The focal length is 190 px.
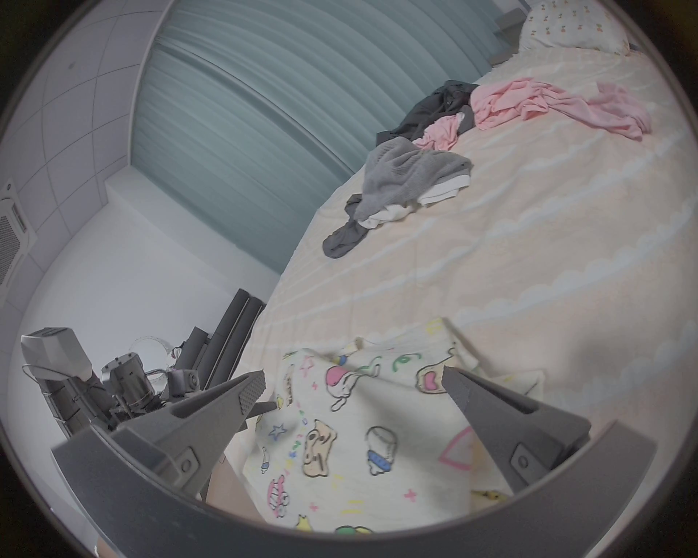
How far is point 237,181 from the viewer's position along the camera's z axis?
153.6cm

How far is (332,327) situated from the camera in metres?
0.301

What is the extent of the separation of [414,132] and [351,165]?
3.482 feet

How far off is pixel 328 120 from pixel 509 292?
4.973ft

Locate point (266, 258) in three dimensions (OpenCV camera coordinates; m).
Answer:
(-1.051, -0.266, 2.289)

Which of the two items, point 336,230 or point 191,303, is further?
point 191,303

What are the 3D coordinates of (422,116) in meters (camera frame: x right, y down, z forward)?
(0.187, -0.408, 0.359)

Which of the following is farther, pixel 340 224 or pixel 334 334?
pixel 340 224

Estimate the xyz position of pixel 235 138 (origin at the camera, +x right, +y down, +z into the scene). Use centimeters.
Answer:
(-96.2, -120.7, 121.8)

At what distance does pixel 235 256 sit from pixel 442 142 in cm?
241.7

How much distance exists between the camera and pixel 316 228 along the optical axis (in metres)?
0.934

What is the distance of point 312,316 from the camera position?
0.381 metres

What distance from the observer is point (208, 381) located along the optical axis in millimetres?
1439

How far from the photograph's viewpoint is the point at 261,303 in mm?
2195

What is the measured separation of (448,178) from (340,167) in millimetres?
1339

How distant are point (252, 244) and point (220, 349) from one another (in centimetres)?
125.9

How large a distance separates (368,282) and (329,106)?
140.9cm

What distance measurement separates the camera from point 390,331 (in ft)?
0.663

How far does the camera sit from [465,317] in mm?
144

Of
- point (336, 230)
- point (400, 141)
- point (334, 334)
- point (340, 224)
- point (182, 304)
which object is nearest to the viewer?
point (334, 334)

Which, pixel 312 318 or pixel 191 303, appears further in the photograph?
pixel 191 303

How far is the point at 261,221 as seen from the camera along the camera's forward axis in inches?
74.04

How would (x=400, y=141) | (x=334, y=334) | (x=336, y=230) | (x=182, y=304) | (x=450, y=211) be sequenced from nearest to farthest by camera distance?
(x=450, y=211), (x=334, y=334), (x=400, y=141), (x=336, y=230), (x=182, y=304)
